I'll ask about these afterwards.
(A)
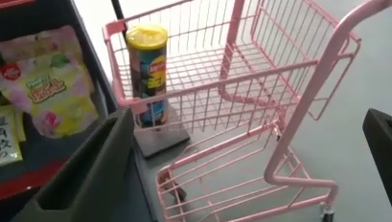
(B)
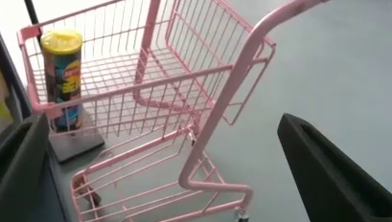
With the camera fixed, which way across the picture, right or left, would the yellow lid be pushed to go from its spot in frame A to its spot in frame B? left
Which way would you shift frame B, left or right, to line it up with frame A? right
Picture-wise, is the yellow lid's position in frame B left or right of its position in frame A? left
